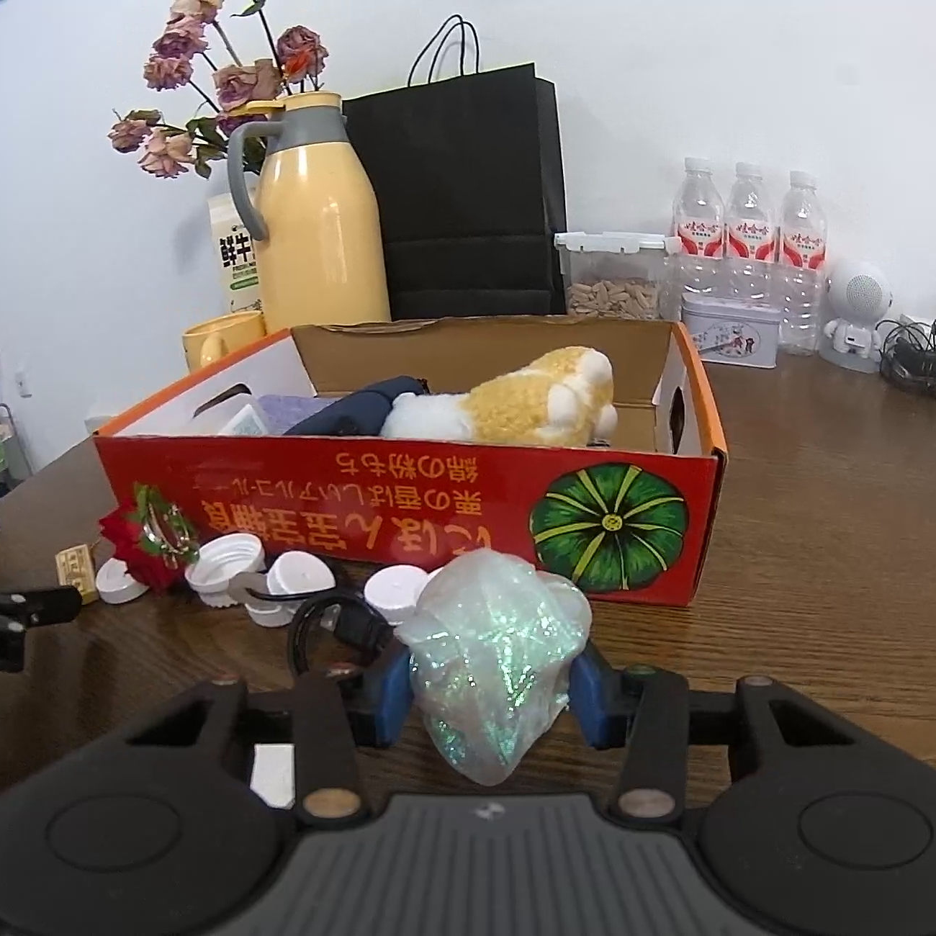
Question: Does the glittery bag measure wider than 3cm across?
1: No 2: Yes
Answer: 2

Question: the red box vs the glittery bag, which is further away
1: the glittery bag 2: the red box
Answer: 2

Question: depth of the plush toy
1: 11cm 2: 24cm
Answer: 2

